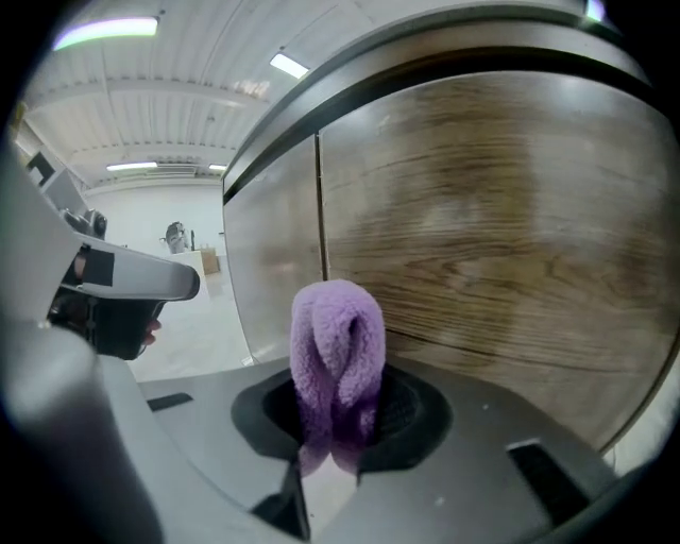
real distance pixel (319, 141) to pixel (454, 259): 16.7 cm.
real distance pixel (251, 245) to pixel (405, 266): 27.4 cm.
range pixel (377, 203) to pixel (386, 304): 8.2 cm.
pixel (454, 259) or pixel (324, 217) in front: Pixel (454, 259).
